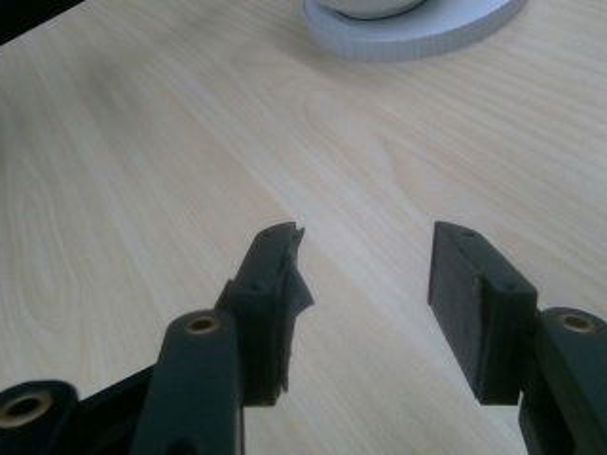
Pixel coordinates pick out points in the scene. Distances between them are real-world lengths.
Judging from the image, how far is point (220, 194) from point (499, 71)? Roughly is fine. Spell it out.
Eighteen centimetres
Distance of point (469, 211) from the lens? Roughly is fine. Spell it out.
Nineteen centimetres
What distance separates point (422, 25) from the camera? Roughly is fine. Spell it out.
Twenty-six centimetres
